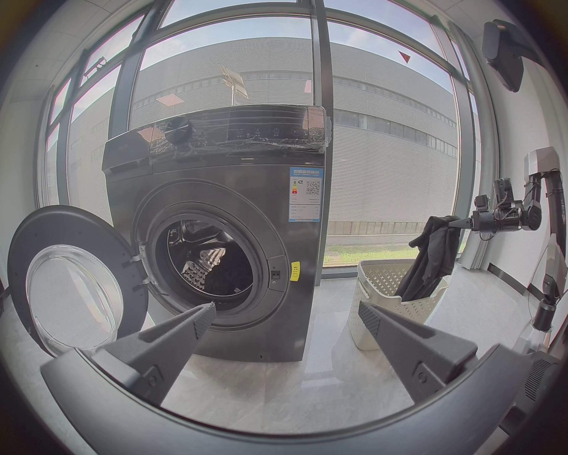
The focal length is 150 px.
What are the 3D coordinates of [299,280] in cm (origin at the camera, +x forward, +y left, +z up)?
(36.8, -4.0, -13.1)

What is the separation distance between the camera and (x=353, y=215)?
98.8 cm

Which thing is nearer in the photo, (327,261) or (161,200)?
(161,200)

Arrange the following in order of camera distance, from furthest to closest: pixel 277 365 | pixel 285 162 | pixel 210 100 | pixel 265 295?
1. pixel 210 100
2. pixel 277 365
3. pixel 265 295
4. pixel 285 162

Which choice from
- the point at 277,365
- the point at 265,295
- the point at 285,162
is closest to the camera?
the point at 285,162

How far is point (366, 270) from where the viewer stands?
656 millimetres

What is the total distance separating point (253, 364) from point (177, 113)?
1.481 metres

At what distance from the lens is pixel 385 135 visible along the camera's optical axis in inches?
32.13

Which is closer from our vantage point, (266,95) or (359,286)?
(359,286)

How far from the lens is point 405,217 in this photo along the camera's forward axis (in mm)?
1006

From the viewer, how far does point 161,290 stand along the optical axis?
388 millimetres

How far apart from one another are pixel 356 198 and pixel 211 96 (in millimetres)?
1158

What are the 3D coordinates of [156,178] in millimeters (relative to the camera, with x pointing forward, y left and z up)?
(279, 288, 110)

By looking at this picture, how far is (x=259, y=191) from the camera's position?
11.78 inches

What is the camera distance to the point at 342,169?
2.919ft

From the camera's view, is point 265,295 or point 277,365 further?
point 277,365

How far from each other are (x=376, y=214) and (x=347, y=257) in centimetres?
37.5

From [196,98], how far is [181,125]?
0.884 meters

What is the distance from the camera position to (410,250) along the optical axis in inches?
44.16

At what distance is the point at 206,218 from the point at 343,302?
35.64 inches

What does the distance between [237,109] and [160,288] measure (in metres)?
0.539

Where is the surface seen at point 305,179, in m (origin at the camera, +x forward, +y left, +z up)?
(0.294, -0.044, 0.094)

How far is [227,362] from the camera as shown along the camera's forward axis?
0.494m
